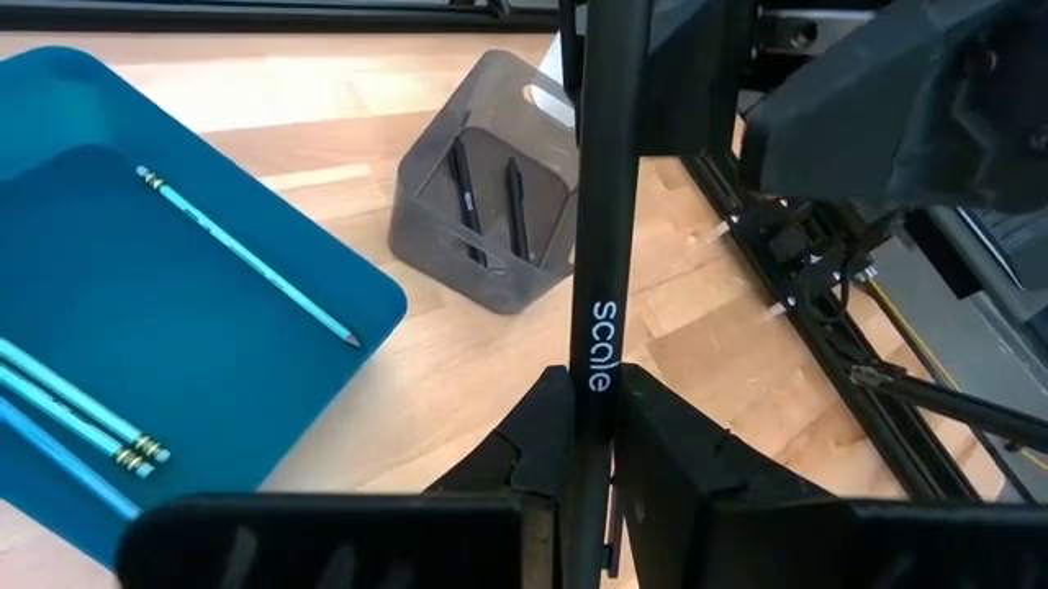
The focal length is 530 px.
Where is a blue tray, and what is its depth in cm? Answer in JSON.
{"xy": [140, 310], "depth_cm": 31.8}
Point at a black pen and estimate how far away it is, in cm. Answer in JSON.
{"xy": [460, 169], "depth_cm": 46.9}
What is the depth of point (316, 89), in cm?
45.2
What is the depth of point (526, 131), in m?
0.506
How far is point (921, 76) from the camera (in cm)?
8.6
